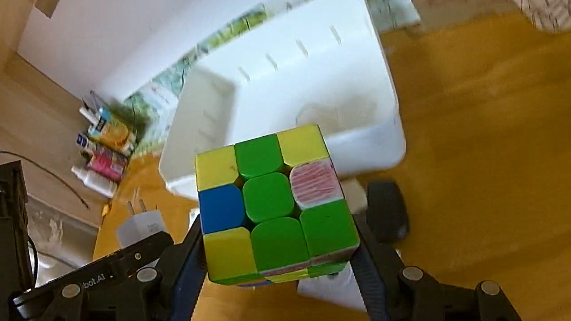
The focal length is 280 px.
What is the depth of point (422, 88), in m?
0.290
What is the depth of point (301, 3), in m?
0.388
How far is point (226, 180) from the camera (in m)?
0.108
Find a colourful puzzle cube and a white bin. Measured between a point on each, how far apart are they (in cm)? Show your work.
Colourful puzzle cube: pixel (277, 220), depth ≈ 9.8 cm
White bin: pixel (315, 64), depth ≈ 41.1 cm
Difference across the image ≈ 16.4 cm
Depth difference = 41.1 - 9.8 = 31.3 cm
Straight-line distance = √(difference across the image² + depth difference²) = √(16.4² + 31.3²) = 35.3 cm
